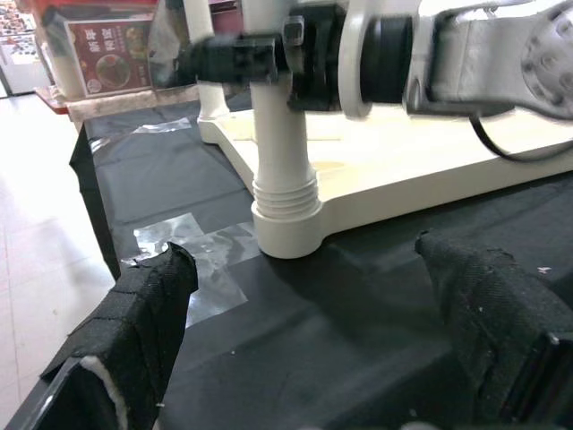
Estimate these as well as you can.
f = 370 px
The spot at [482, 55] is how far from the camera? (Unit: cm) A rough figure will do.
Roughly 16 centimeters.

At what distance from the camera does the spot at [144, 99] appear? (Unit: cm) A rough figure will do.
Roughly 107 centimeters.

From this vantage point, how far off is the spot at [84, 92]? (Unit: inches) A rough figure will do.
Roughly 40 inches.

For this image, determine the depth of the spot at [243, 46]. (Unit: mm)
Roughly 197 millimeters.

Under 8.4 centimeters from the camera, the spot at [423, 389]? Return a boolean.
False

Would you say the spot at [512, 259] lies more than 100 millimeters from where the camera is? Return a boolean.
False

